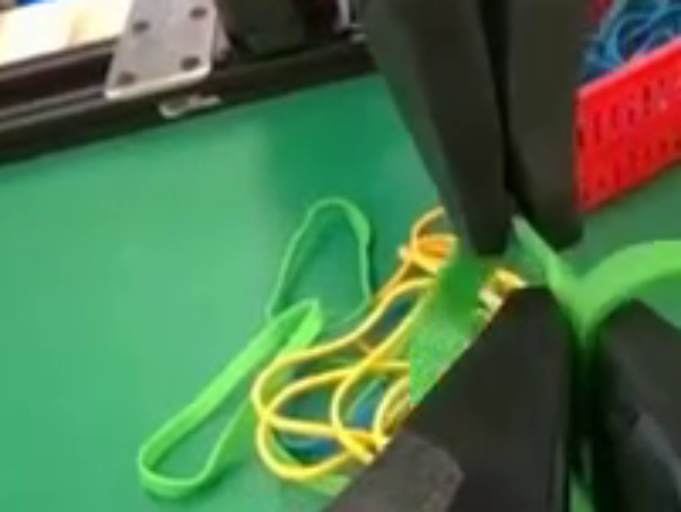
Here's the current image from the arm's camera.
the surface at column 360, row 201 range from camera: 16.8 inches
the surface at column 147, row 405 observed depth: 14.6 inches
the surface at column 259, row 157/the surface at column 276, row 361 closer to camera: The surface at column 276, row 361
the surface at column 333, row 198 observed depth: 16.5 inches
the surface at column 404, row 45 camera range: 4.8 inches
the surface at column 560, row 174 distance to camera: 4.9 inches
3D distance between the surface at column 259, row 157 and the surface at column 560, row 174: 13.9 inches
